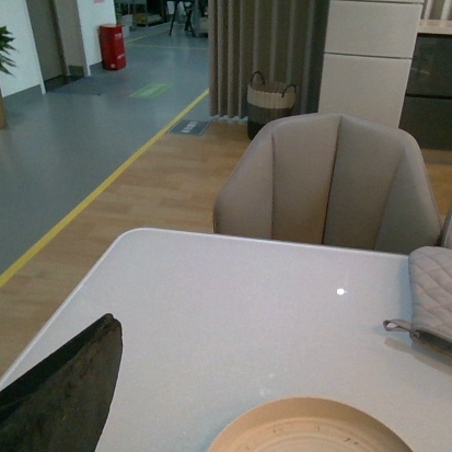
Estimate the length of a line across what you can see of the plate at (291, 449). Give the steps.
Real size: about 18.9 cm
Edges: (209, 447), (409, 447)
Apparent size = 409 - 209 = 200 px
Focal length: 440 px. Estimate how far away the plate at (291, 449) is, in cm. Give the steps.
Depth = focal length * real size / apparent size = 440 * 18.9 / 200 = 41.6 cm
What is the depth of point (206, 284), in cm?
70.2
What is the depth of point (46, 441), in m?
0.071
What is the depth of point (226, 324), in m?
0.616
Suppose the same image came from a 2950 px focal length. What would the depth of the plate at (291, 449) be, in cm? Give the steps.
Depth = focal length * real size / apparent size = 2950 * 18.9 / 200 = 278.8 cm
